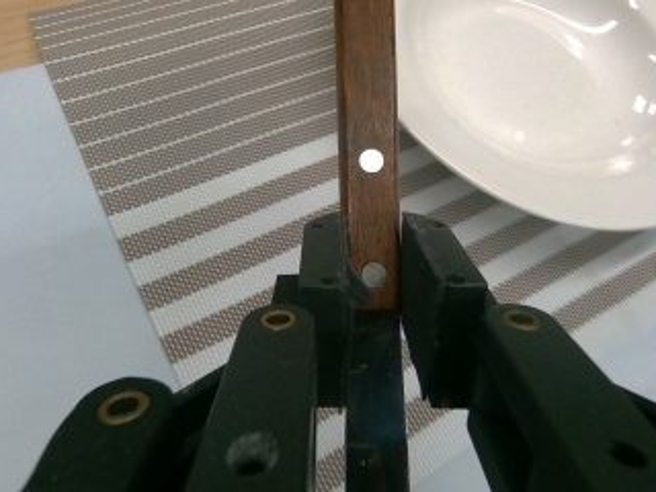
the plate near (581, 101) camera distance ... 24.5cm.
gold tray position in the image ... Gold tray not found.
